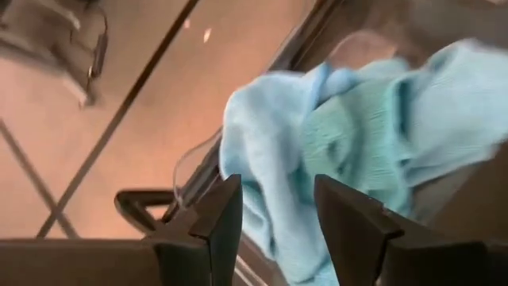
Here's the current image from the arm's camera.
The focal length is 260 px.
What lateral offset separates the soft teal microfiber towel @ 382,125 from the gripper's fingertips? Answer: 6.7 cm right to line up with the soft teal microfiber towel @ 382,125.
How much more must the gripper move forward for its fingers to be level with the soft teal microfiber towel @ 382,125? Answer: 5.5 cm more.
